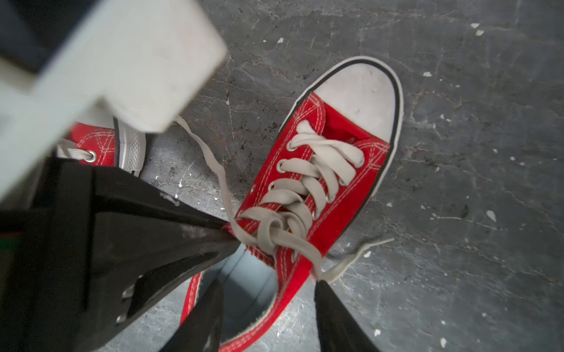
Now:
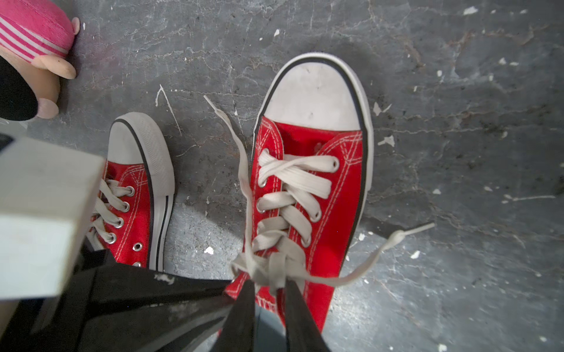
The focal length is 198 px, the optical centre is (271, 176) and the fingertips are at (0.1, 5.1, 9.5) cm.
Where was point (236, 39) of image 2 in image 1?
[239, 33]
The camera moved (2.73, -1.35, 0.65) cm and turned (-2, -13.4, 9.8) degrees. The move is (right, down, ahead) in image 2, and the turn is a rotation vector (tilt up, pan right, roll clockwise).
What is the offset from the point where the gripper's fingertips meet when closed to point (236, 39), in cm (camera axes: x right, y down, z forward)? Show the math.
Match in image 1: (239, 33)
Lens distortion: small, but non-square pixels can throw off triangulation
Depth ≈ 20.0 cm
Right of the camera ≈ -3.6 cm
Down from the camera ≈ -12.9 cm
From the fingertips = (right, down, depth) - fingertips = (-3.6, -12.9, 20.0) - (0.1, 5.1, 9.5) = (-3.7, -18.0, 10.5) cm
Between the fingers? no
